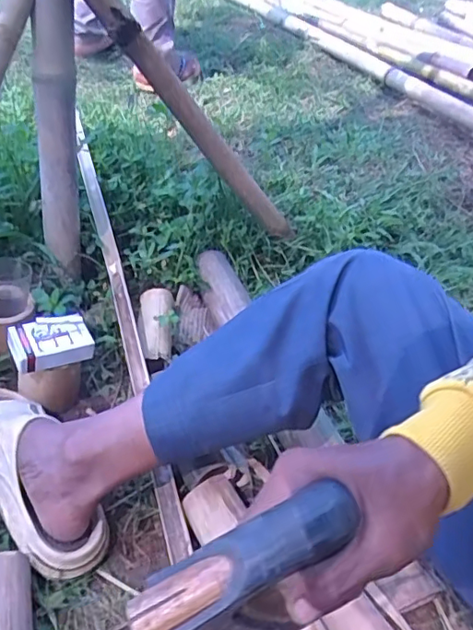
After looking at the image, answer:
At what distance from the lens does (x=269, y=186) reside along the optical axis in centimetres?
120.6

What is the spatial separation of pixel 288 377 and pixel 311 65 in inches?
63.16

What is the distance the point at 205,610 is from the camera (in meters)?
0.277

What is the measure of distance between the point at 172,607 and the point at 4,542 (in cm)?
41.1

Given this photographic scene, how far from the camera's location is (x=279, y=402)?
1.815ft

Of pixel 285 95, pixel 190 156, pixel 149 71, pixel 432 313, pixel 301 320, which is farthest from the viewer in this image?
pixel 285 95

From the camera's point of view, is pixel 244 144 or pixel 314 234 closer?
pixel 314 234

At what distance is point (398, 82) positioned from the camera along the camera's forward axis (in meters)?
1.714

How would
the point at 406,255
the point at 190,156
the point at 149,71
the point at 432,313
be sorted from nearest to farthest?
the point at 432,313 < the point at 149,71 < the point at 406,255 < the point at 190,156

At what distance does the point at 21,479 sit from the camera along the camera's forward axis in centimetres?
59.1

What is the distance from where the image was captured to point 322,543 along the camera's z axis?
293 mm

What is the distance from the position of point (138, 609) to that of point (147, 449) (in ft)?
0.999

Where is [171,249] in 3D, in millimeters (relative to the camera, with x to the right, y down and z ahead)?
(-110, -113, 917)

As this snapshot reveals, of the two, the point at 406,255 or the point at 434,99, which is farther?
the point at 434,99

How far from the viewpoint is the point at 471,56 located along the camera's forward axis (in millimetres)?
2024

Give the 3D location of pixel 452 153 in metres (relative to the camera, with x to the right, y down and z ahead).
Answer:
(0.587, -0.443, 1.491)

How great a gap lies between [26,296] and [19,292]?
1.1 centimetres

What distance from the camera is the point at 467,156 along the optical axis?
1495mm

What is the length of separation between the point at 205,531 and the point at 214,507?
2.6cm

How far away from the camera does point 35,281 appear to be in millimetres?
815

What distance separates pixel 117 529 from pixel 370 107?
56.70 inches

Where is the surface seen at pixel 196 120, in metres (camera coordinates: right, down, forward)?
(-0.063, -0.314, 0.848)

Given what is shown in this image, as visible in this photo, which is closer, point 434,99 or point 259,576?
point 259,576
